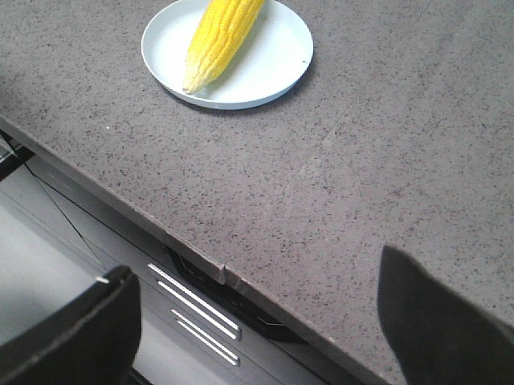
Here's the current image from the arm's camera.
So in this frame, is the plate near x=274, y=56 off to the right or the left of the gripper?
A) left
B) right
B
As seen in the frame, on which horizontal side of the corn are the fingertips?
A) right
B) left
A
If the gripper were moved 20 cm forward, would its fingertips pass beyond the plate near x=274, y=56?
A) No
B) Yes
A
